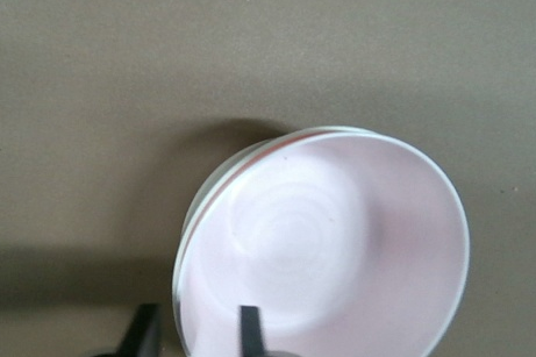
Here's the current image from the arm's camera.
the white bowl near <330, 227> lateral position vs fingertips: 5.5cm right.
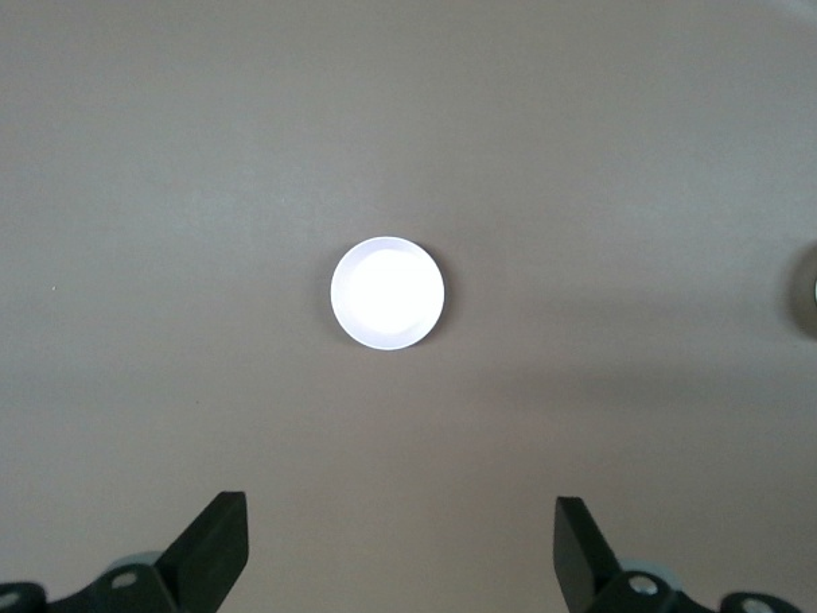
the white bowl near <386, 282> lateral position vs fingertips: 4.4cm left.
